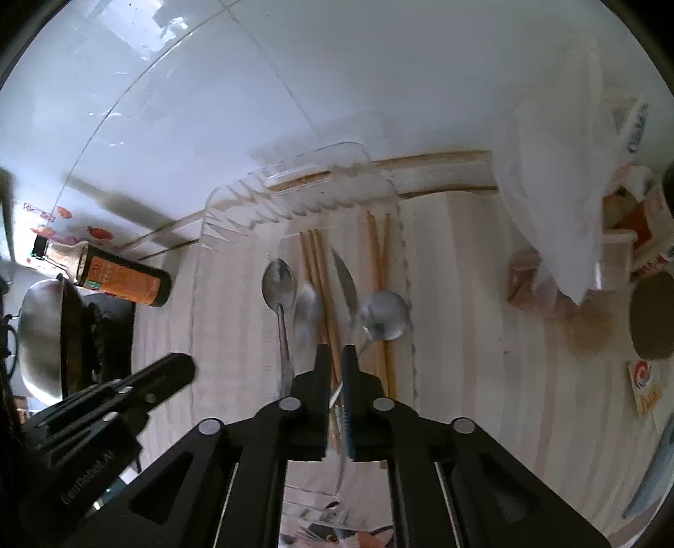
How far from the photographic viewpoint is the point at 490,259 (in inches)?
8.34

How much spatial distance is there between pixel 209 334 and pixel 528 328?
360 mm

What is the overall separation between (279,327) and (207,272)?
0.508 ft

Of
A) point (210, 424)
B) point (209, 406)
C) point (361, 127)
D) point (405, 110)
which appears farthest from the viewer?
point (209, 406)

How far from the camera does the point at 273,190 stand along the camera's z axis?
0.254m

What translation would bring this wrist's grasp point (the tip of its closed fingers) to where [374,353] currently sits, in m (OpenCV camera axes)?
(0.032, 0.022, 0.092)

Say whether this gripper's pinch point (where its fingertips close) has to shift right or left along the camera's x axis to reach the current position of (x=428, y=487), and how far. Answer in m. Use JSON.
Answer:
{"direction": "right", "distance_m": 0.019}

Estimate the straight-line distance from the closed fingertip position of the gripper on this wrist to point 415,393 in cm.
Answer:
12.1

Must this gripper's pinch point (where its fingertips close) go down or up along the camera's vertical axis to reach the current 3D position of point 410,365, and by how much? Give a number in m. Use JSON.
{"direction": "down", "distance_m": 0.034}

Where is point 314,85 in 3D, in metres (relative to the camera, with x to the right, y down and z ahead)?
(-0.015, -0.133, 0.134)

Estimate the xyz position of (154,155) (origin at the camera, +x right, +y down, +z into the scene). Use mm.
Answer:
(-173, -124, 177)

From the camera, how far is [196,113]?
0.143 meters

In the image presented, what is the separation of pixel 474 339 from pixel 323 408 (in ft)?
0.582

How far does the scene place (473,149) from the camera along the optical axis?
0.182 m

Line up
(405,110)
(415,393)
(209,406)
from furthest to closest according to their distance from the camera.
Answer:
(209,406)
(415,393)
(405,110)

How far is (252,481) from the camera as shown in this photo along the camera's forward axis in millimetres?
45

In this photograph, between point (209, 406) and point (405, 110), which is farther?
point (209, 406)

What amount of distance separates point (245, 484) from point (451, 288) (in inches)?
8.67

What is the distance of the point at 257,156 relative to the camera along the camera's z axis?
8.06 inches

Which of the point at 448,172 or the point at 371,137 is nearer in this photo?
the point at 371,137

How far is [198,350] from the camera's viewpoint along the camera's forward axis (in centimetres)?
30.7

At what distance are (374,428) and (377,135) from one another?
0.653ft

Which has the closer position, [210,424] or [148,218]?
[210,424]

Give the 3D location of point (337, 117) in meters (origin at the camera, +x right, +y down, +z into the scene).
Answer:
(0.000, -0.126, 0.164)

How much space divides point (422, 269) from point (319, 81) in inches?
7.10

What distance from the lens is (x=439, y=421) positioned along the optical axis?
0.644 ft

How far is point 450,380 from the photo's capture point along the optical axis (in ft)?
0.665
